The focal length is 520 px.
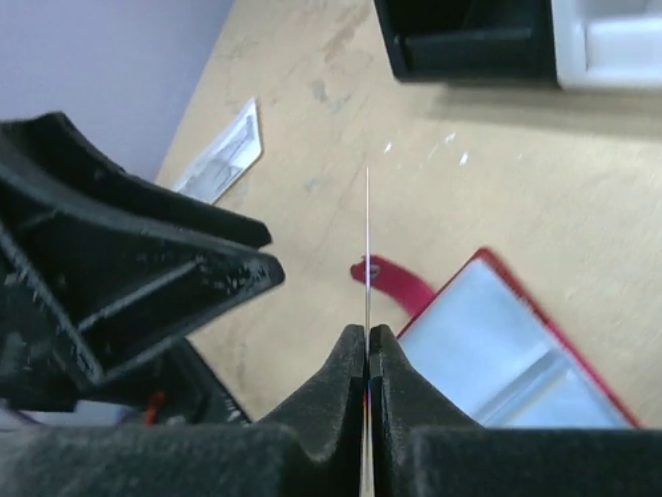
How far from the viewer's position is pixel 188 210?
10.75 inches

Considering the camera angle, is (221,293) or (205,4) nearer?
(221,293)

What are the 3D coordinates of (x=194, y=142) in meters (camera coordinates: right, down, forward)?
(-0.160, -0.125, 0.641)

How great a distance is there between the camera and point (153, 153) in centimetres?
73.1

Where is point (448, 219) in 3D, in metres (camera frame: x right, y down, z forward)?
(0.071, -0.017, 0.311)

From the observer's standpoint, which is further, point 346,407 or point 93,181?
point 93,181

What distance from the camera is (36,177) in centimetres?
18.3

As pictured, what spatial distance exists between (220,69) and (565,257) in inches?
20.55

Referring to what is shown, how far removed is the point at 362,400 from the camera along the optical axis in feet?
0.300

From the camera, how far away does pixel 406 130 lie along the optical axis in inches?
14.35

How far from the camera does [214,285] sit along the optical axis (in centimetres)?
20.5

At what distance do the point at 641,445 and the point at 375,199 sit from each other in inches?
13.29

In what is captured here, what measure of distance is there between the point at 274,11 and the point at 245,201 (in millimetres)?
230

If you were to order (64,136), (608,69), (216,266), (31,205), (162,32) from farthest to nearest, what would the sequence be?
(162,32) > (64,136) > (608,69) > (216,266) > (31,205)

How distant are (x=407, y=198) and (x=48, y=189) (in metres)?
0.216

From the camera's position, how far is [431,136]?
345 mm

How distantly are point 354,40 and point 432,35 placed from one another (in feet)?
0.528

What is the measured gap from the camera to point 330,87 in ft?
1.490

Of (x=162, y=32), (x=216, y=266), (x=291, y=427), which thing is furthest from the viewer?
(x=162, y=32)

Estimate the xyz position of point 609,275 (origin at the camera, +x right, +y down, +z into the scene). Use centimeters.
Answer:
(12.7, 1.2, 22.8)

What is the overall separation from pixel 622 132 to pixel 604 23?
53mm

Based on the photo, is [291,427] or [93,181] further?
[93,181]

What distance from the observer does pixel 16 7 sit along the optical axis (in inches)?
23.86
